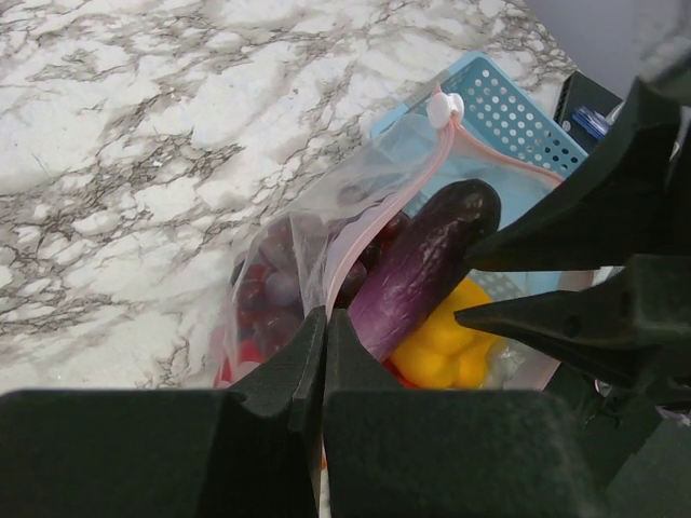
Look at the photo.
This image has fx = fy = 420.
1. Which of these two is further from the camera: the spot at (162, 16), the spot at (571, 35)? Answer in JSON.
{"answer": "spot at (571, 35)"}
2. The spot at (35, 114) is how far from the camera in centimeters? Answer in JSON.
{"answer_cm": 41.3}
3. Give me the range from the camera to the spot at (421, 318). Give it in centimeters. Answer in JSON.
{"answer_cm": 22.8}
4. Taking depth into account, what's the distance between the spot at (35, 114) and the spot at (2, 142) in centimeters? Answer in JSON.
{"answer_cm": 4.1}
